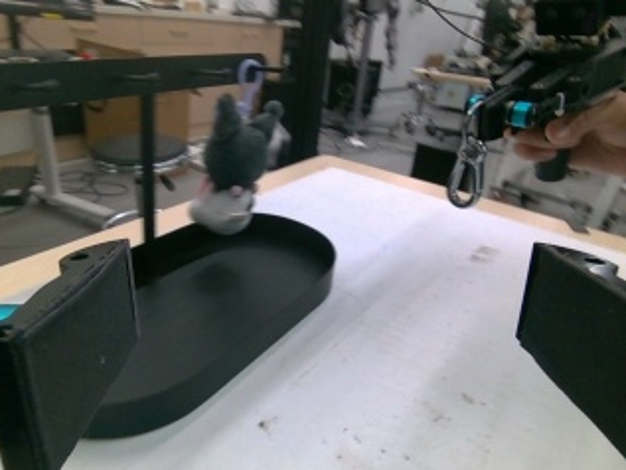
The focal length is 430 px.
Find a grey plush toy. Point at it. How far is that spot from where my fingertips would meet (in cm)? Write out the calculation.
Where the fingertips would meet: at (321, 265), depth ~ 11.4 cm
Grey plush toy: at (239, 141), depth ~ 37.7 cm
Forward = object depth - fingertip depth = 37.7 - 11.4 = 26.3 cm
Right of the fingertips ~ -4.9 cm
Down from the fingertips ~ -9.2 cm
Straight-line distance = sqrt(forward**2 + right**2 + down**2) = sqrt(26.3**2 + (-4.9)**2 + (-9.2)**2) = 28.3 cm
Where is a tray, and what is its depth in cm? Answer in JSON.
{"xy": [230, 289], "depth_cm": 39.7}
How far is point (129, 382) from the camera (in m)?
0.289
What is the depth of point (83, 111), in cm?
236.1
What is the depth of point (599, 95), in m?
0.288
